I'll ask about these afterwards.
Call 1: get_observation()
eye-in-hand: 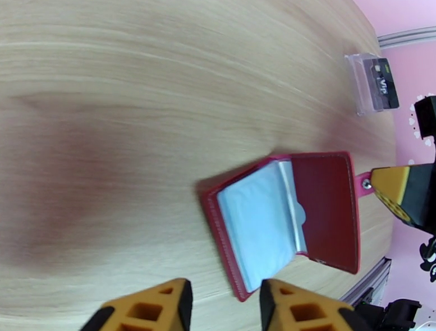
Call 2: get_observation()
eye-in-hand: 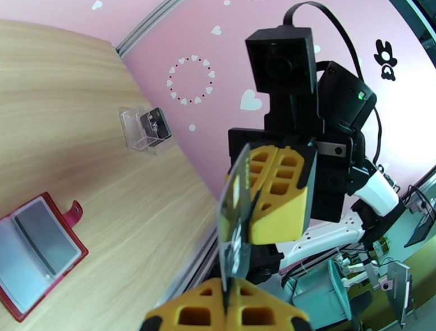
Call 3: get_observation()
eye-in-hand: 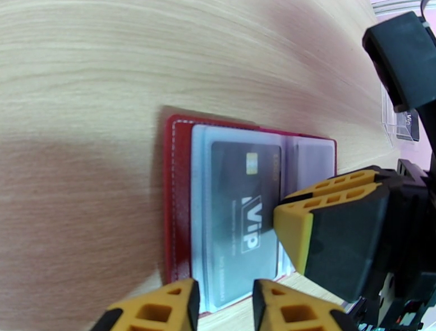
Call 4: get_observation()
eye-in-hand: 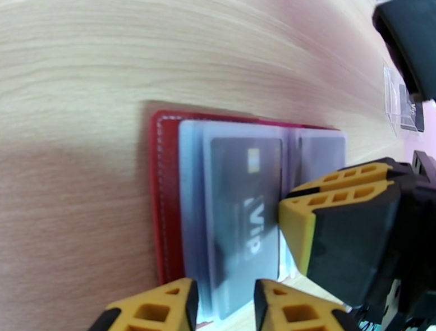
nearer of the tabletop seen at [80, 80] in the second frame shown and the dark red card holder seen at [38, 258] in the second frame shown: The dark red card holder
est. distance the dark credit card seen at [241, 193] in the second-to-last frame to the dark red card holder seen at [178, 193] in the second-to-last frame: 3.4 centimetres
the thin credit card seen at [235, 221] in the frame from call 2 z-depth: 9.4 centimetres
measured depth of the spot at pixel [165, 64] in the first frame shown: 15.0 centimetres
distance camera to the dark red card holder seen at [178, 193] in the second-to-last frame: 10.3 centimetres
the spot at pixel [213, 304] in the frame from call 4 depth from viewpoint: 9.7 centimetres
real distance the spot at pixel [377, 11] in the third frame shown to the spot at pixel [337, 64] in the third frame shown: 59.9 centimetres
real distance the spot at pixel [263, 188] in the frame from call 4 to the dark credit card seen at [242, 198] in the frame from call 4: 1.5 centimetres
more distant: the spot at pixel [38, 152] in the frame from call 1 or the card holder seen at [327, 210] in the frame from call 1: The card holder seen at [327, 210] in the frame from call 1
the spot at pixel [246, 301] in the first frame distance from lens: 18.6 centimetres
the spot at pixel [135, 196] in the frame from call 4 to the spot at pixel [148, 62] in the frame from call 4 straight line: 5.4 centimetres
